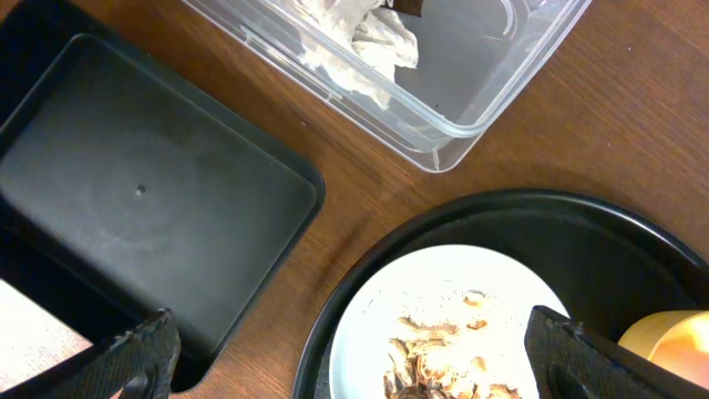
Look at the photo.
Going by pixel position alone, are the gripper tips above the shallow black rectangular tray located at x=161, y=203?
no
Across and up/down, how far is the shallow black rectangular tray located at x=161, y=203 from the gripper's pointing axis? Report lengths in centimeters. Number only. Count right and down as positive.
[-15.9, 5.9]
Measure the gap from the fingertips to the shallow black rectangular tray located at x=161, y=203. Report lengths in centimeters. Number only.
25.5
